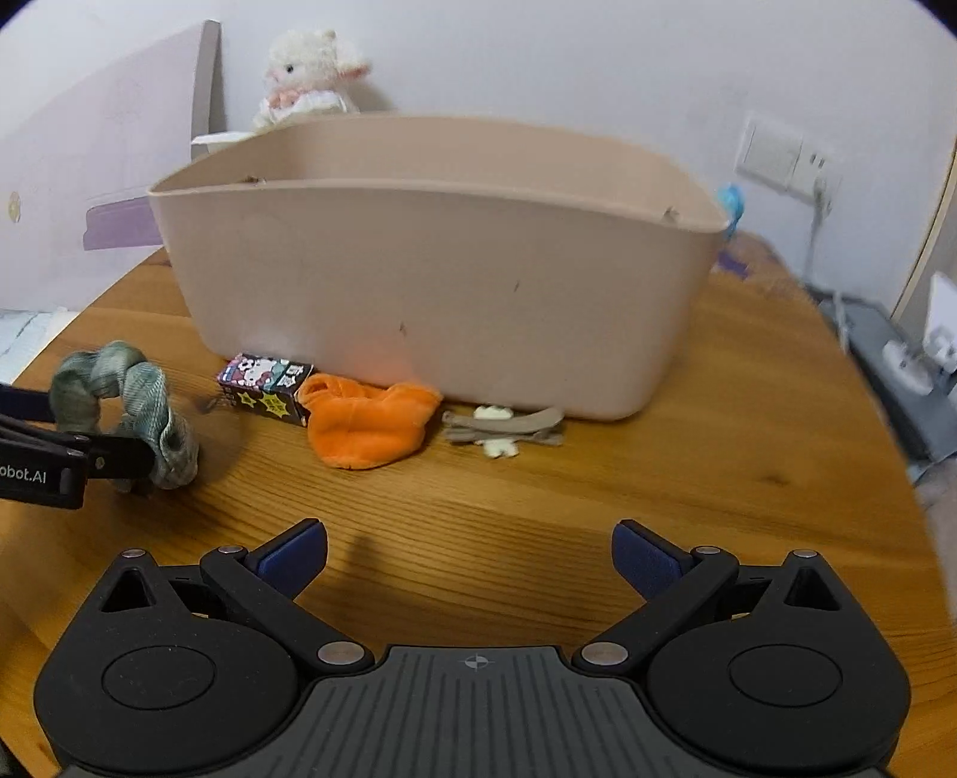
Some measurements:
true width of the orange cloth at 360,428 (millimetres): 54
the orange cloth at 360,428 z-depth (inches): 7.9
